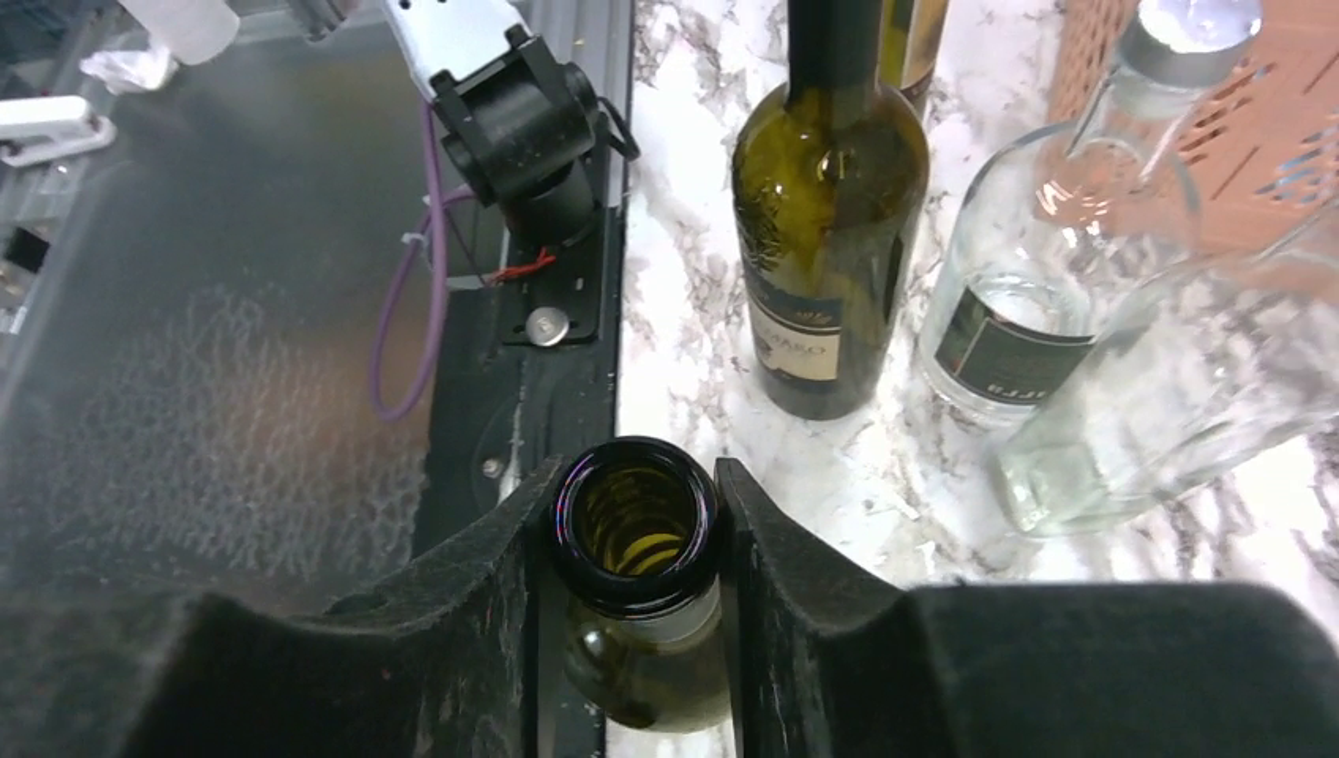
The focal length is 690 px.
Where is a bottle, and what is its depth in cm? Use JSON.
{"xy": [829, 165], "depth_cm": 23.6}
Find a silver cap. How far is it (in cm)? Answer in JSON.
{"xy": [1188, 38], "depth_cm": 19.5}
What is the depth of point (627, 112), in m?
0.539
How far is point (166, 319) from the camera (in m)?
0.529
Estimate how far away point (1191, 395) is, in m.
0.227
